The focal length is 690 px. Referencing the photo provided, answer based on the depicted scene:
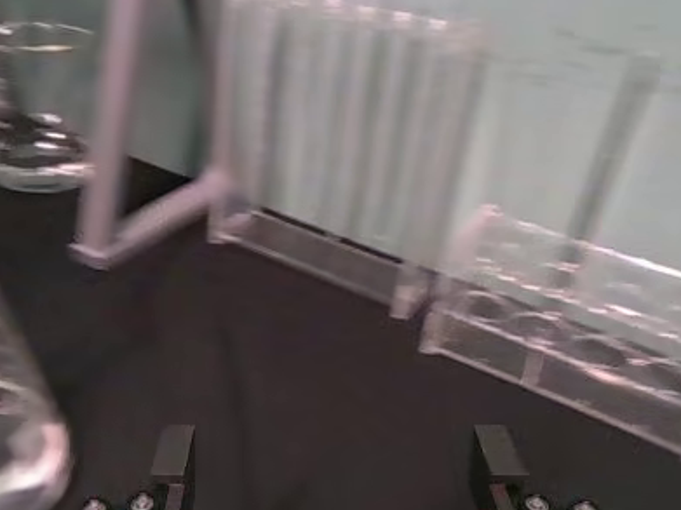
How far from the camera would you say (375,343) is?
1.374 feet

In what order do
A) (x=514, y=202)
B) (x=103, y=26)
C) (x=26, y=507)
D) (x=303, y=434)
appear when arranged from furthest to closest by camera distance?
(x=103, y=26) → (x=514, y=202) → (x=303, y=434) → (x=26, y=507)

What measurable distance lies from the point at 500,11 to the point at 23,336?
340 millimetres

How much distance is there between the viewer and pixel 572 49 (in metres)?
0.404

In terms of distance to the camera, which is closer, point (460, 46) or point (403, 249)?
point (460, 46)

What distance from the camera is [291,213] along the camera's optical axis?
1.810 ft

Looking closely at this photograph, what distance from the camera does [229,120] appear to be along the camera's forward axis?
459 mm

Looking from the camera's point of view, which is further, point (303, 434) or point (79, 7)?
point (79, 7)

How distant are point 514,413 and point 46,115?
39.7 cm

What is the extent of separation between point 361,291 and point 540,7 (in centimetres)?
20.8

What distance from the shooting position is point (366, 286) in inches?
18.34

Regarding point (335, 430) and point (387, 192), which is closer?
point (335, 430)

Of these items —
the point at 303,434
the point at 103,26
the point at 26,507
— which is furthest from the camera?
the point at 103,26

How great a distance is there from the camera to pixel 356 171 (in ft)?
1.666

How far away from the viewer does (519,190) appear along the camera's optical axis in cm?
45.5

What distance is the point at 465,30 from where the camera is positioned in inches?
15.09

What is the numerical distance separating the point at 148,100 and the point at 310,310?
26.7 centimetres

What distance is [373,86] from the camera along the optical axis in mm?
474

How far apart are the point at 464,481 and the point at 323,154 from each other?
268 mm

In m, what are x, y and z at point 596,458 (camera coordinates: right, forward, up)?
(0.131, 0.363, -0.105)

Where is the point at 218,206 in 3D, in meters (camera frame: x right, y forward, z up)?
(-0.088, 0.489, 0.035)

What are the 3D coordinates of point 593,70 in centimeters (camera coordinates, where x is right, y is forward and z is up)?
(14.7, 40.3, 10.8)

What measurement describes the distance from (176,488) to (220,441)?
0.642 feet
